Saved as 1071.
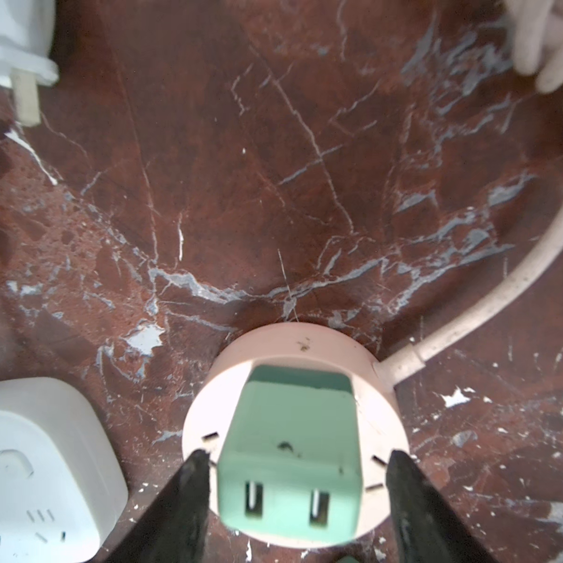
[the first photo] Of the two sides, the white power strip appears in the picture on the left.
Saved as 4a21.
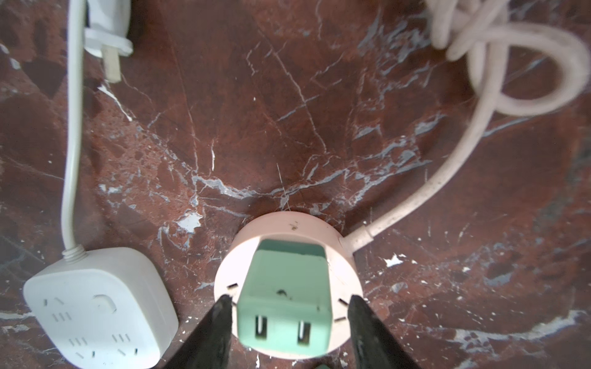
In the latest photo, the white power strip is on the left.
